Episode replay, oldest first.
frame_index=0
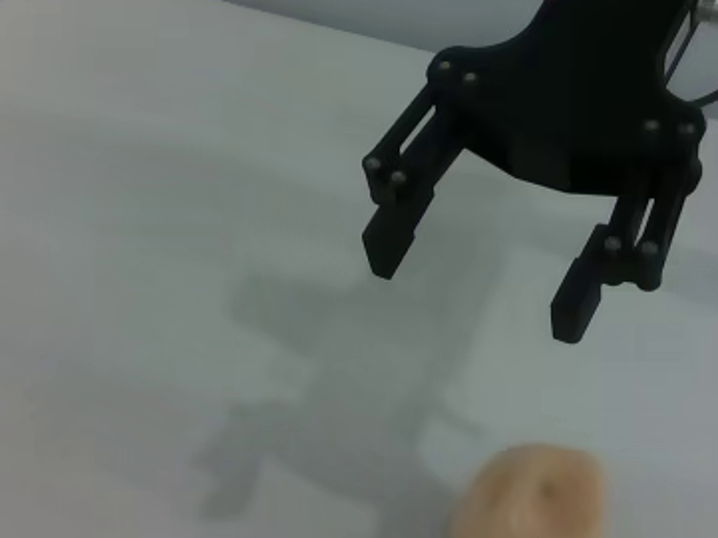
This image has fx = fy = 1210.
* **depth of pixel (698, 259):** 69 cm
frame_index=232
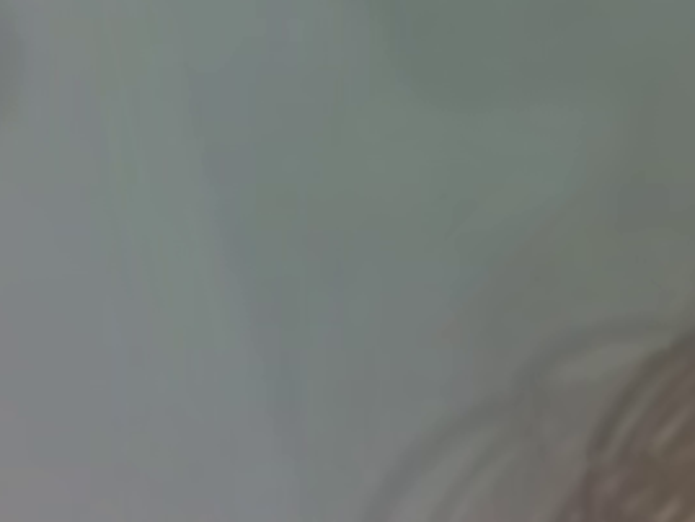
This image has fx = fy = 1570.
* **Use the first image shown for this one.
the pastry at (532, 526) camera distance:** 42 cm
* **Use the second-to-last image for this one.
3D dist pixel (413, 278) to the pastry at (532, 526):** 22 cm
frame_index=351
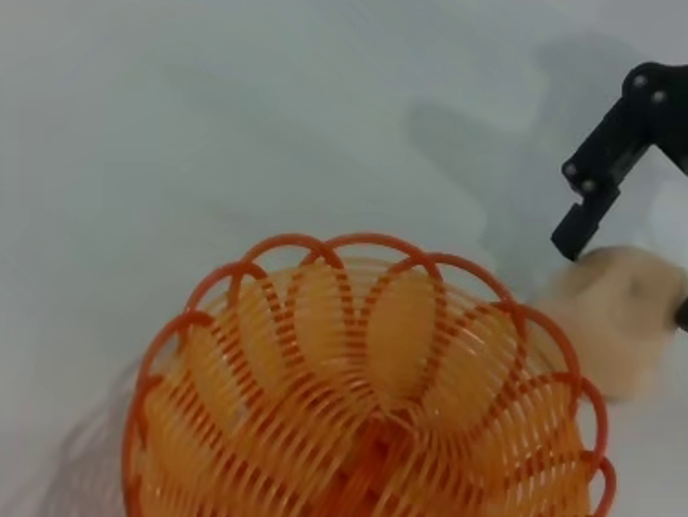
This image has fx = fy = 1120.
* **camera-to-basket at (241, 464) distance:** 33 cm
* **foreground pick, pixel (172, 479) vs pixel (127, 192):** pixel (172, 479)
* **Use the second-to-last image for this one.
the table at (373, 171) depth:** 22 cm
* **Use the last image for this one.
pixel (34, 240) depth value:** 39 cm
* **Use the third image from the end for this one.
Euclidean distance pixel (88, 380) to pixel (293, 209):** 19 cm
